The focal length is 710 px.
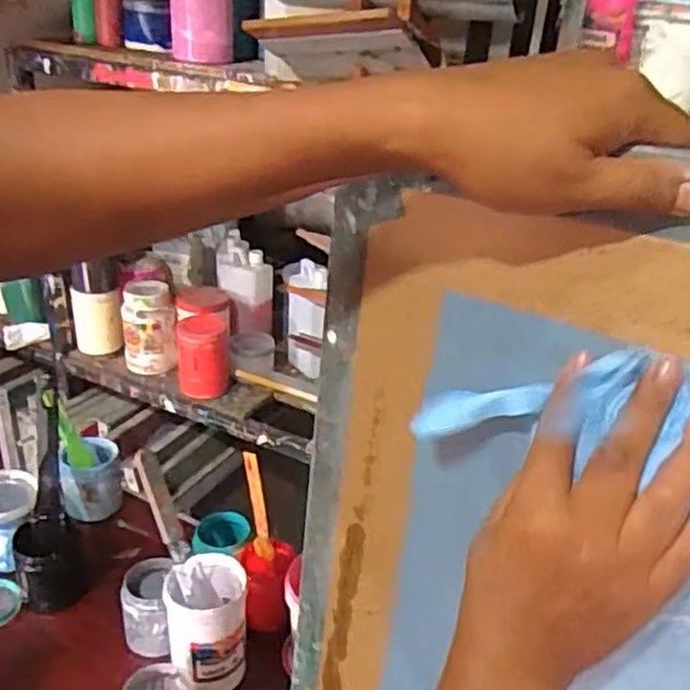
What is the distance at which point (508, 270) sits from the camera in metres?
0.34

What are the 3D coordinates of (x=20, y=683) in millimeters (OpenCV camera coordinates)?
(-402, 420, 870)

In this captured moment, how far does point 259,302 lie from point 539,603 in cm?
115.5

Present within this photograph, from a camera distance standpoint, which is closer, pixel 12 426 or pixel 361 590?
pixel 361 590

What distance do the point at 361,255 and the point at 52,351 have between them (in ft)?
3.96

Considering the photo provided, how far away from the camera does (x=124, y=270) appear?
4.728 ft

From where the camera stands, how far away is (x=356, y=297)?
1.332 feet

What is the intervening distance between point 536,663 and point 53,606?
0.83 m

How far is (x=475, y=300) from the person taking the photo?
1.173 ft

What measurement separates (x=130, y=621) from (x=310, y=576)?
0.50 meters

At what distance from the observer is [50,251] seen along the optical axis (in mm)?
338

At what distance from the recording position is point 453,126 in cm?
28.3

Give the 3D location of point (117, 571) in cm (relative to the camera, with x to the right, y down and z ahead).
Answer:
(-32.9, 32.8, 102.0)

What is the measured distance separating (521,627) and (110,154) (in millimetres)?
275

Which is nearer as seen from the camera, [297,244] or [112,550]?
[112,550]

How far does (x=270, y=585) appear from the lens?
938mm

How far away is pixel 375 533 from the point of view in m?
0.44

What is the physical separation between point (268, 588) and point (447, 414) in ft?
2.19

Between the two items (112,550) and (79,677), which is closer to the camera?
(79,677)

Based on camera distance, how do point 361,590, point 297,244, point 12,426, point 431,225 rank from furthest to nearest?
point 297,244
point 12,426
point 361,590
point 431,225

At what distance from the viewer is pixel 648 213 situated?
0.29 meters

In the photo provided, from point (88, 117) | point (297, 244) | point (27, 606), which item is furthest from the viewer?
point (297, 244)

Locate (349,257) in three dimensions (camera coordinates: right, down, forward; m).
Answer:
(0.003, -0.049, 0.400)
